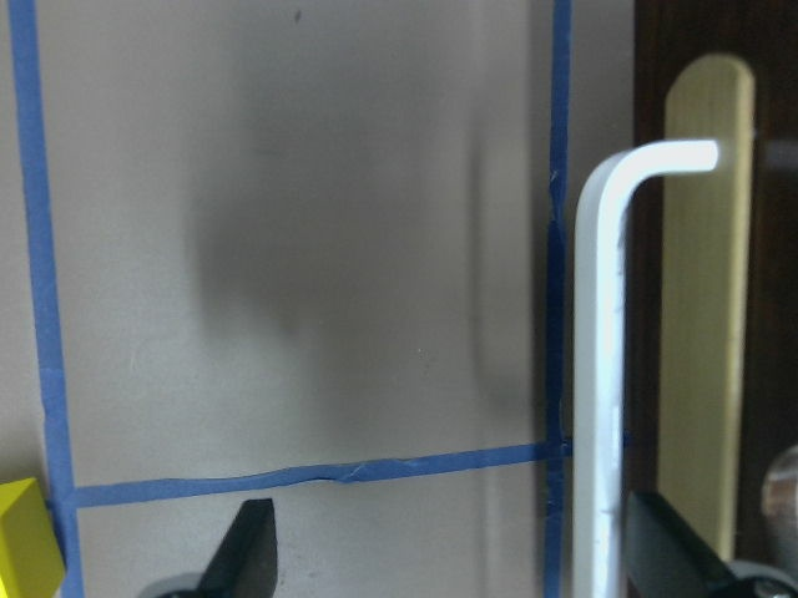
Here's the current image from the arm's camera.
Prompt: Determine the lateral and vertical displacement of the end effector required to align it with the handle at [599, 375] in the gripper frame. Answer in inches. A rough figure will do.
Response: Move 2in to the right and 1in up.

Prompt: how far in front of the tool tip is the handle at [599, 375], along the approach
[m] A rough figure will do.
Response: 0.04m more.

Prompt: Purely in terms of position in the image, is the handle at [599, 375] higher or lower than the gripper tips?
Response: In the image, the handle at [599, 375] appears higher than the gripper tips.

